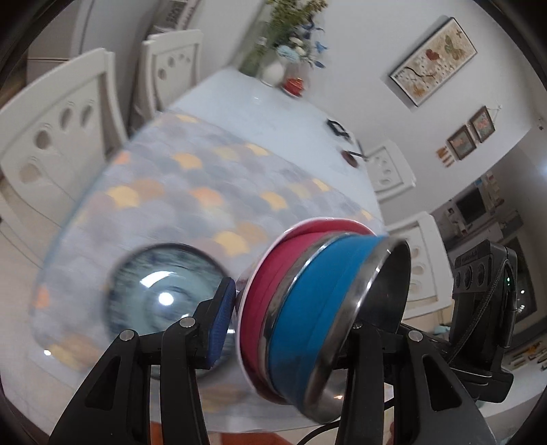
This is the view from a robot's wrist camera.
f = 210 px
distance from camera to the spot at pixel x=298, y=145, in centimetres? It's 62.8 centimetres away.
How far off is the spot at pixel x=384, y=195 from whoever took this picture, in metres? Around 0.804 metres.
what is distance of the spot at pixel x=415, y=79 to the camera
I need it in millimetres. Looks like 681 millimetres.
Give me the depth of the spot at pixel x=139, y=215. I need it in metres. I'd estimate 0.266 metres.
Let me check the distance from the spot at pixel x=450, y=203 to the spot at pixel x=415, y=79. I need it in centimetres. Somewhere around 326.2 centimetres.
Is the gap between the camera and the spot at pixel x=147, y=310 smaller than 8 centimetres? nope
